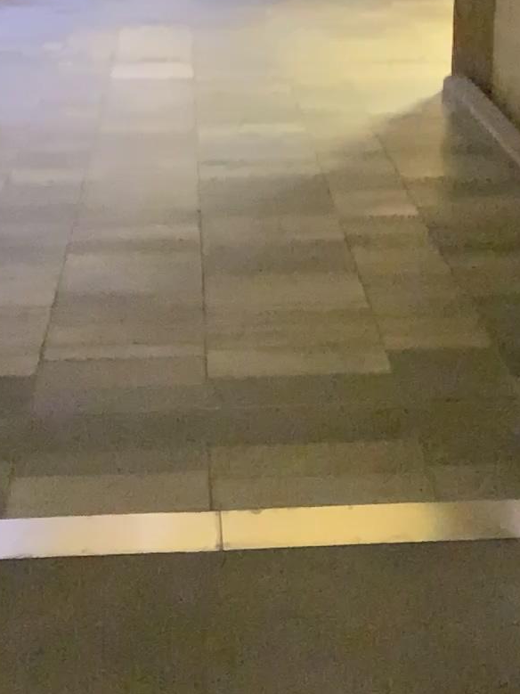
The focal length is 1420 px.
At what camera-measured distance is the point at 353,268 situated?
14.8 ft

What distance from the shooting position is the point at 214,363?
3.84 metres

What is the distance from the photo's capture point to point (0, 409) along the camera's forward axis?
358cm

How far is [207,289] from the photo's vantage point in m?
4.36

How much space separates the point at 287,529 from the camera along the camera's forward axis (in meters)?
3.03

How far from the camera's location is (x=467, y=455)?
10.9 feet

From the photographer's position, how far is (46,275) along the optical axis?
4495 millimetres

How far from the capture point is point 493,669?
2.56m
